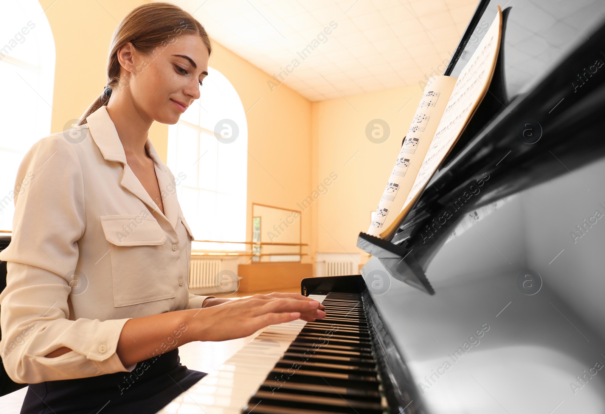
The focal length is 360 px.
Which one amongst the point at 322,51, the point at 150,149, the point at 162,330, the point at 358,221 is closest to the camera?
the point at 162,330

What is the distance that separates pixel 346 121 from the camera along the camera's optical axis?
916 centimetres

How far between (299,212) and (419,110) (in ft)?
26.4

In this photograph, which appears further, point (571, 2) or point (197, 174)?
point (197, 174)

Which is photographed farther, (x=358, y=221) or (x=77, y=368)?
(x=358, y=221)

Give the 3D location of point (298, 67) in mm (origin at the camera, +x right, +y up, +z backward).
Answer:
(-77, 3009, -7707)

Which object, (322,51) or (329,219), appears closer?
(322,51)

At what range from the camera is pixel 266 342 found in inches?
25.4

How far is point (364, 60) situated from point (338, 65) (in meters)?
0.56

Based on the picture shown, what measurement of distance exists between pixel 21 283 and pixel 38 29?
493 cm

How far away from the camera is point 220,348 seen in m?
2.95

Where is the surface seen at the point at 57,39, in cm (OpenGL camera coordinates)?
(-286, 196, -419)

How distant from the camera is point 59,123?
13.6ft

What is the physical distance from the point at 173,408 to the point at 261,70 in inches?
321

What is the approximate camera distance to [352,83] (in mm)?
8430

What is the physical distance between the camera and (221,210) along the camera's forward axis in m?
7.06

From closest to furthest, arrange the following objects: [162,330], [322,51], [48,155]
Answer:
[162,330] → [48,155] → [322,51]

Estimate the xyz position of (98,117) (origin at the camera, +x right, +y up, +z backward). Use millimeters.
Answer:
(-535, 235, -941)

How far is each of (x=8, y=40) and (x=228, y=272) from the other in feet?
14.9

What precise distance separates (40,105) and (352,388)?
16.7ft

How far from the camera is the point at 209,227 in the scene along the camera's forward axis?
6750mm

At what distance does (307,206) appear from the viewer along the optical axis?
30.5 feet

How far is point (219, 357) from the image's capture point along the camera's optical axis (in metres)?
2.66
